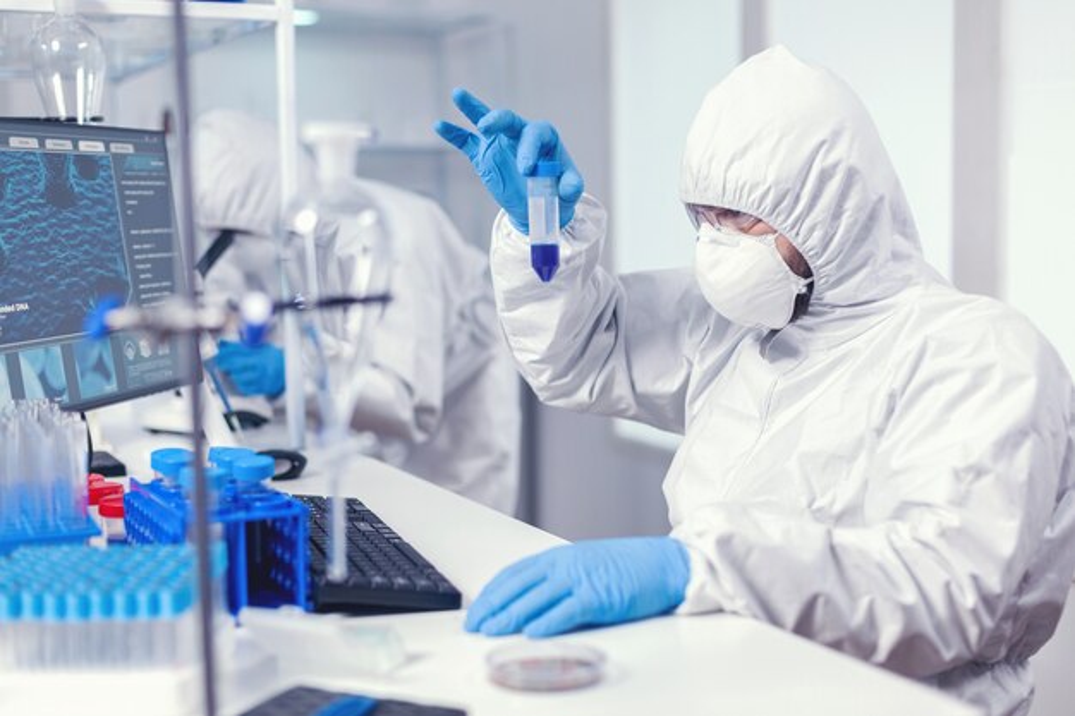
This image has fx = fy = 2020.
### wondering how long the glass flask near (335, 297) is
0.34 m.

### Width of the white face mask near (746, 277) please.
0.12 m.

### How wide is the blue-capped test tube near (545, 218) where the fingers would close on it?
0.03 m.

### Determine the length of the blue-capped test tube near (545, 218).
0.12 m.

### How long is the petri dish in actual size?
0.09 m.

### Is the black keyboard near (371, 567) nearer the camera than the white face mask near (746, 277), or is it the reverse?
The black keyboard.

